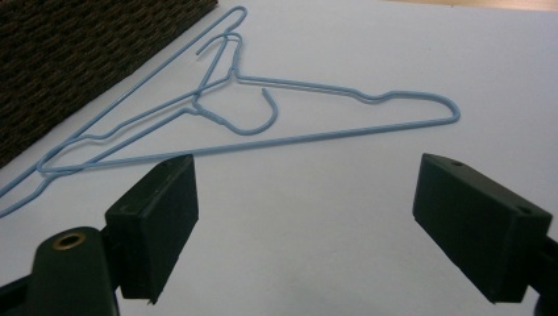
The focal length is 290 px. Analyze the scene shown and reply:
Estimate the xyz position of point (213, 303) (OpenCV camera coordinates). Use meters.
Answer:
(-0.041, 0.092, 0.180)

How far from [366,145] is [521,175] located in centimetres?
10.3

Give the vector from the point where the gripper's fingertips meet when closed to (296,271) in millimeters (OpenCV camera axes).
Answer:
(3, 66, 70)

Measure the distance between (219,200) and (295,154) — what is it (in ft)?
0.238

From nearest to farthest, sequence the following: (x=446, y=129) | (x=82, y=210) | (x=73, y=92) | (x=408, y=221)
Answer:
(x=408, y=221), (x=446, y=129), (x=82, y=210), (x=73, y=92)

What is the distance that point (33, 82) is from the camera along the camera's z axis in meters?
0.303

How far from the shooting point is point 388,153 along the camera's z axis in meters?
0.223

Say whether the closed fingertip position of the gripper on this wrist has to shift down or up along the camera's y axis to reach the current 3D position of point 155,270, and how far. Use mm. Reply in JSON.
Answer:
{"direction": "down", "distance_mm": 22}

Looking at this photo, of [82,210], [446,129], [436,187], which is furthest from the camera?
[82,210]

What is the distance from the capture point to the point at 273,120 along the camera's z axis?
0.879 ft

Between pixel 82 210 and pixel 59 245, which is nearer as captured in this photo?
pixel 59 245

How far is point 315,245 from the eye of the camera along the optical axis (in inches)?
7.49

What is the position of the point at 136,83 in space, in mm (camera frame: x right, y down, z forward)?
(-180, -94, 360)

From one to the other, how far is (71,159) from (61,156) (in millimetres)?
19

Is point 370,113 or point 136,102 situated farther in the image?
point 136,102

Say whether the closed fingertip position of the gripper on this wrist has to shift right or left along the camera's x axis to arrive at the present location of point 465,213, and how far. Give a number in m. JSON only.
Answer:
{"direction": "right", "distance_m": 0.042}

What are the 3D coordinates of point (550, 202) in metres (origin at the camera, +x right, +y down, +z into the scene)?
(0.170, 0.028, 0.178)

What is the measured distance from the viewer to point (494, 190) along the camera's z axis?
0.235ft

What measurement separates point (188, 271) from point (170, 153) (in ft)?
0.386

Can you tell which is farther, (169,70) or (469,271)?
(169,70)

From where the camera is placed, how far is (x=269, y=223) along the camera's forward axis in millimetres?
207

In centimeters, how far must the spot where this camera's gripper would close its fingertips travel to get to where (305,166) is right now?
11.9

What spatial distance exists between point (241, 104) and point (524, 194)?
9.37 inches

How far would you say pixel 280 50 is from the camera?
1.109 ft

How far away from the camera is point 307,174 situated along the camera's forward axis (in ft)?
0.741

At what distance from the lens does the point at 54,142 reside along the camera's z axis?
1.041 feet

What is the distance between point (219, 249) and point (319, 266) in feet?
0.233
